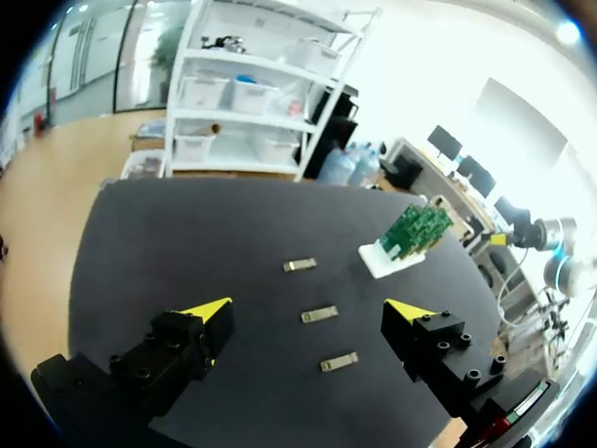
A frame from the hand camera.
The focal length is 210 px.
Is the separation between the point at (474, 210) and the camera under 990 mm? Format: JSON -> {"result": false}
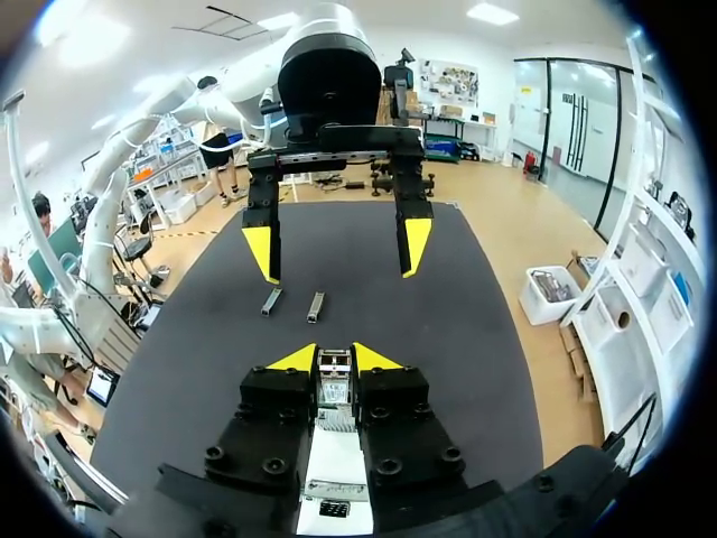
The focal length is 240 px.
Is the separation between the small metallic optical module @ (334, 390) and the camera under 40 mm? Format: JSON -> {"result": false}
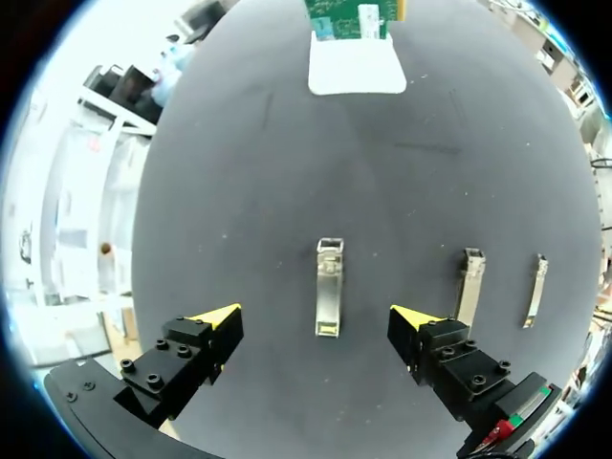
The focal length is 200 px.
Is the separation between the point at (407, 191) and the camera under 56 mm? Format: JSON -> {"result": false}
